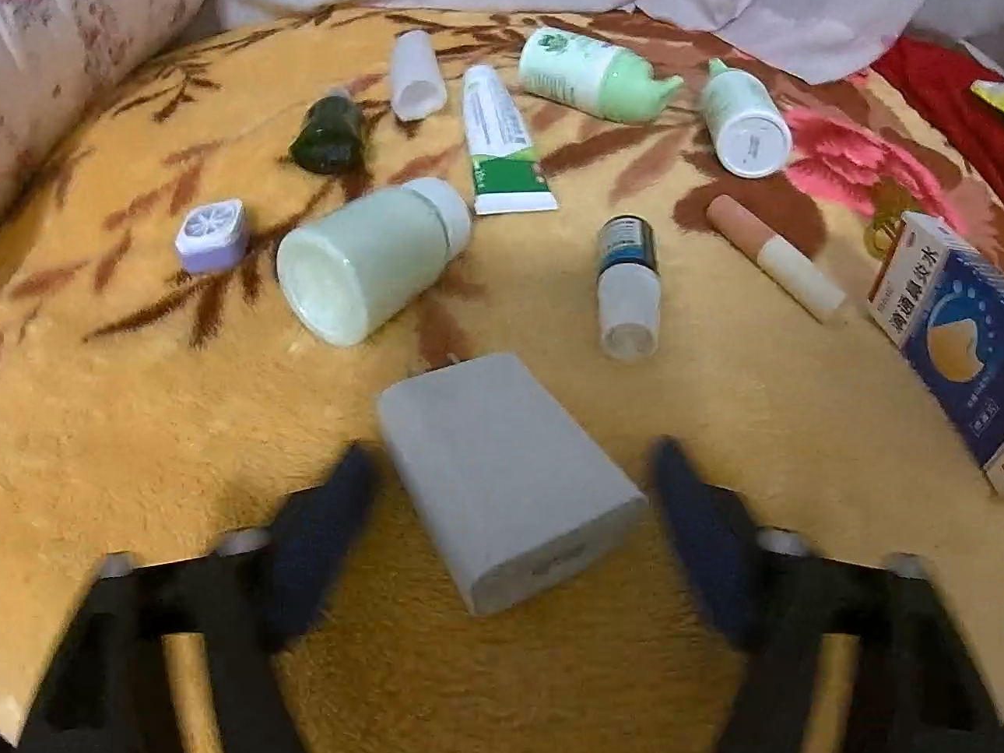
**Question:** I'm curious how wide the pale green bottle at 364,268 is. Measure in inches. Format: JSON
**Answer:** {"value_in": 1.5}

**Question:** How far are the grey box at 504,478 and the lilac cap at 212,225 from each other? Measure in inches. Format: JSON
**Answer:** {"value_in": 6.7}

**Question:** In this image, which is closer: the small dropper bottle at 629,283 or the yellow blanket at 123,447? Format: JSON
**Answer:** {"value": "yellow blanket"}

